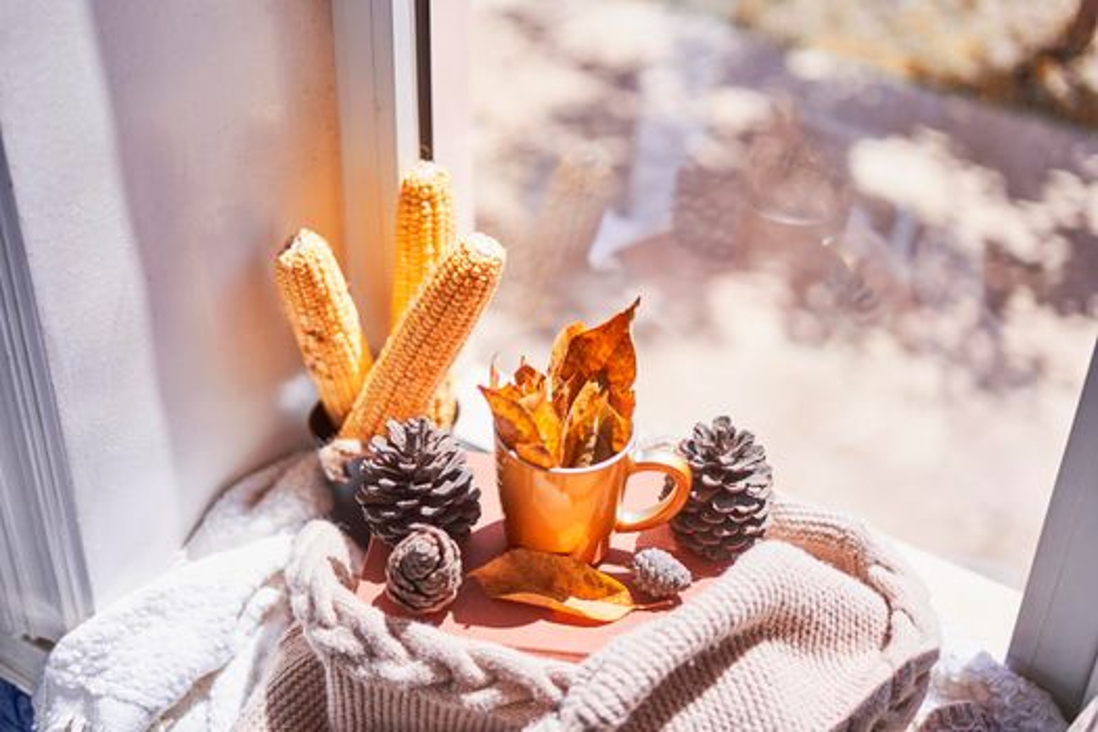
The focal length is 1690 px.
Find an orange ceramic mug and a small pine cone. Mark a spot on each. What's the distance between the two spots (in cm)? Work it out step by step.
Orange ceramic mug: at (582, 500), depth ≈ 102.5 cm
Small pine cone: at (724, 492), depth ≈ 105.4 cm
Gap across the image ≈ 9.0 cm
Depth gap = 105.4 − 102.5 = 2.9 cm
Total distance = √(gap across the image² + depth gap²) = √(9.0² + 2.9²) = 9.5 cm
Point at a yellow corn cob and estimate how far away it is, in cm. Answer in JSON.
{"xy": [427, 335], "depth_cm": 109.3}
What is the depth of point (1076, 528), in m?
1.037
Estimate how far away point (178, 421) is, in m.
1.159
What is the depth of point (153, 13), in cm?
103.5
